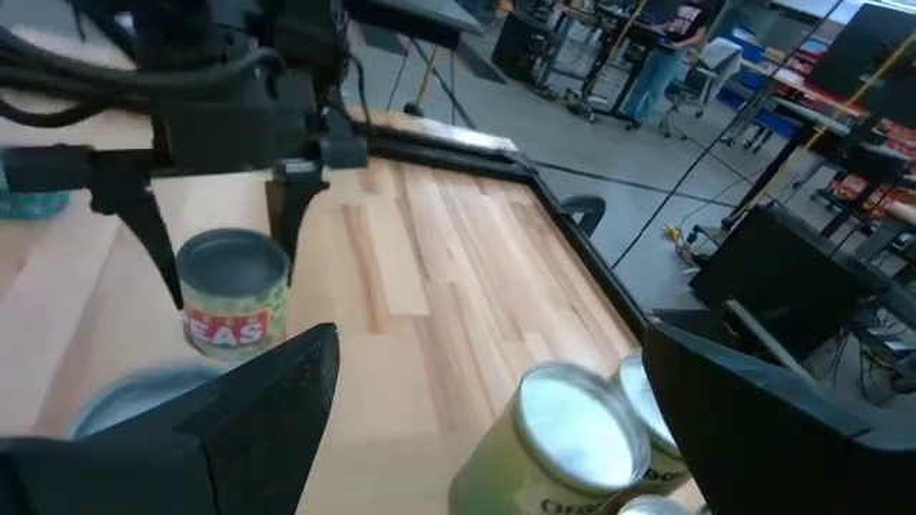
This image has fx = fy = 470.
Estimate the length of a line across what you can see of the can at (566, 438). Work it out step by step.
Physical span ~ 8.0 cm
Opposite edges: (483, 438), (647, 438)
Apparent span = 647 - 483 = 164 px
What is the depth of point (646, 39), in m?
4.235
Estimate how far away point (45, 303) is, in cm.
32.4
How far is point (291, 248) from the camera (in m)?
0.303
